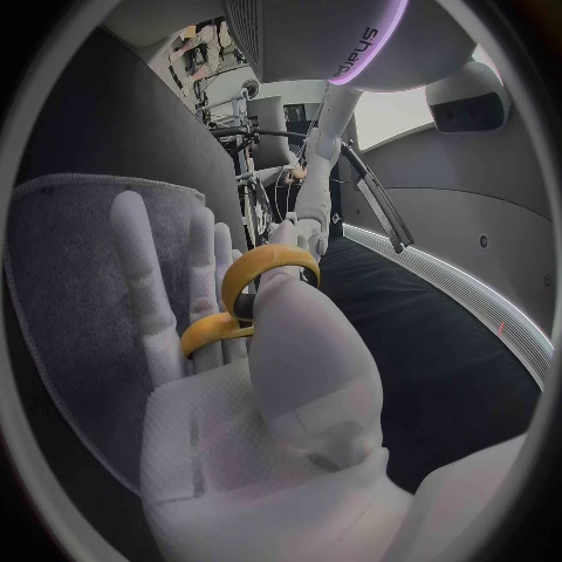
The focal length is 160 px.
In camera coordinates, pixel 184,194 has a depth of 8.7 in.
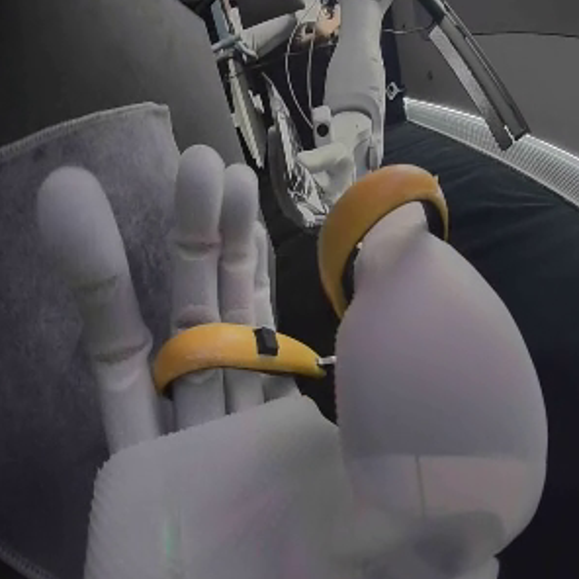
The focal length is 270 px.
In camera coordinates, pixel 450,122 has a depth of 70.8 in.
